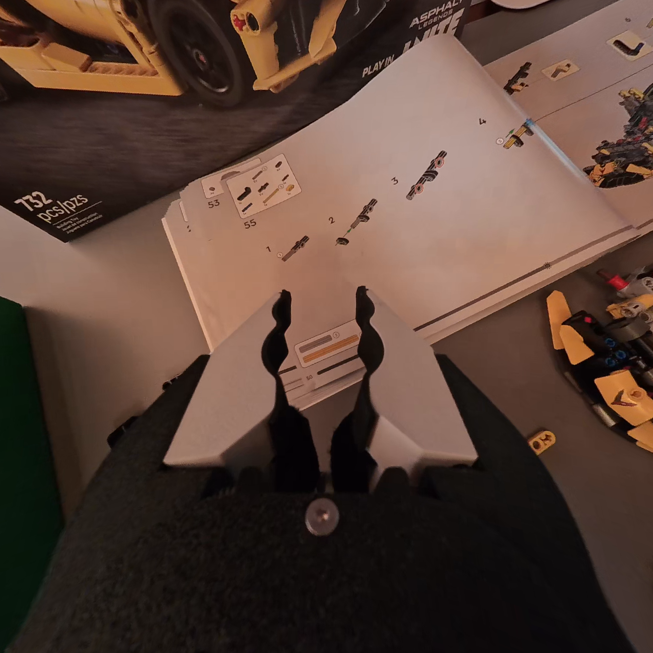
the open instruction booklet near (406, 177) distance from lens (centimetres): 20
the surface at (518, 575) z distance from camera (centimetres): 4
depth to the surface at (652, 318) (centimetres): 16
